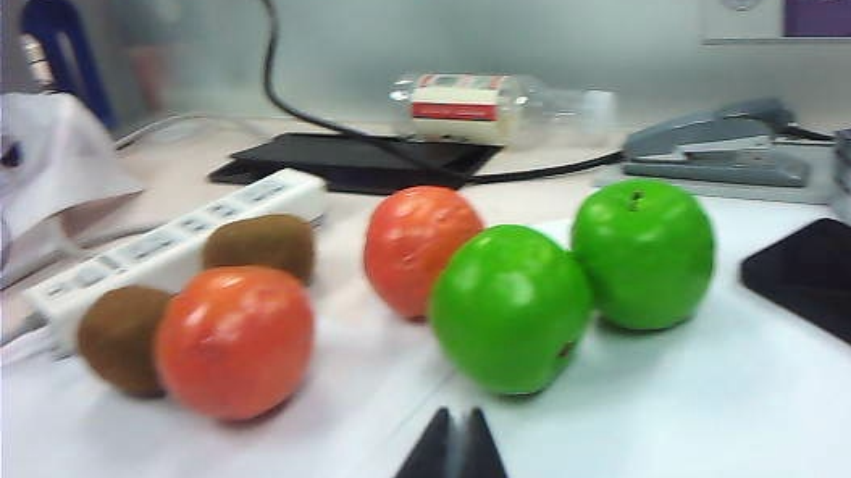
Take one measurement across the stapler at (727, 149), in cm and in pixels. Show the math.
Real size ~ 6.4 cm
Edge pixels: (724, 194), (731, 106)
Apparent size = sqrt((731 - 724)**2 + (194 - 106)**2) = 88 px
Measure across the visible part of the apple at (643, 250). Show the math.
Real size ~ 7.9 cm
Edge pixels: (643, 180), (643, 328)
Apparent size = 328 - 180 = 148 px
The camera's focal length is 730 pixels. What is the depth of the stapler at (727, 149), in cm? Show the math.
Depth = focal length * real size / apparent size = 730 * 6.4 / 88 = 53.1 cm
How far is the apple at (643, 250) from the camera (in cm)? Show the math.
Depth = focal length * real size / apparent size = 730 * 7.9 / 148 = 39.0 cm
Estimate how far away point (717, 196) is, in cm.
53.0
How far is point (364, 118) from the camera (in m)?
0.786
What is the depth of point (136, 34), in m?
0.871
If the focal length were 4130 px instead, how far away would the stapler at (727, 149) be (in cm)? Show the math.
Depth = focal length * real size / apparent size = 4130 * 6.4 / 88 = 300.4 cm
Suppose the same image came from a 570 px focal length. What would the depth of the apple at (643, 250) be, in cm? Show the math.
Depth = focal length * real size / apparent size = 570 * 7.9 / 148 = 30.4 cm
